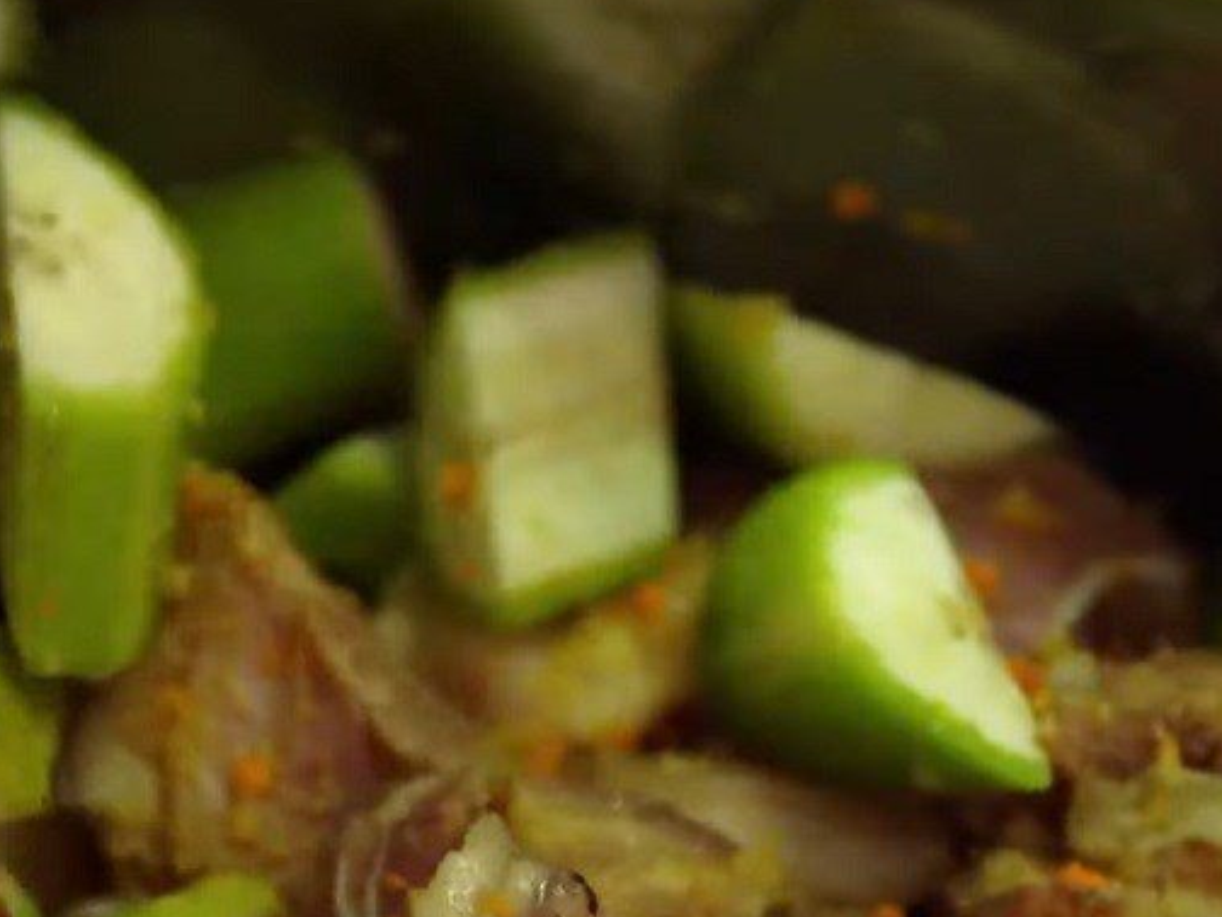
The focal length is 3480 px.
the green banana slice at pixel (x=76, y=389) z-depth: 33.2cm
